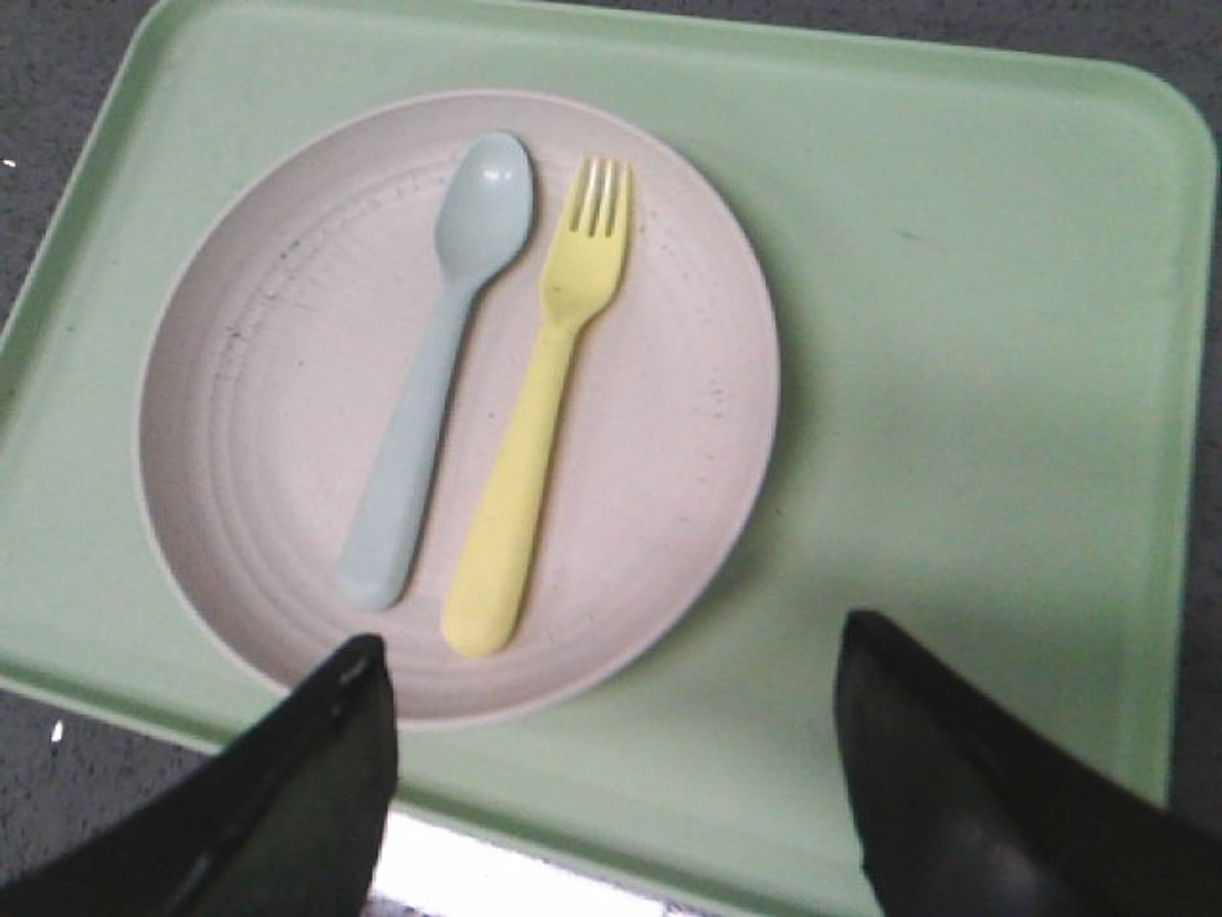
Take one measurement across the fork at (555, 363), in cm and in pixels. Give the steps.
Real size ≈ 16.4 cm
Endpoints: (470, 657), (614, 162)
Apparent size = √((614 - 470)² + (657 - 162)²) = 516 px
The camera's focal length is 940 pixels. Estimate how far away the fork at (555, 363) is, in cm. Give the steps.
Distance from the camera = focal length · real size / apparent size = 940 · 16.4 / 516 = 29.9 cm
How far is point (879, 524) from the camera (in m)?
0.277
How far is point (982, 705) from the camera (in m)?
0.090
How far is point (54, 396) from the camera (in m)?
0.336
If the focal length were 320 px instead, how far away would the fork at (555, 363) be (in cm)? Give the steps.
Distance from the camera = focal length · real size / apparent size = 320 · 16.4 / 516 = 10.2 cm
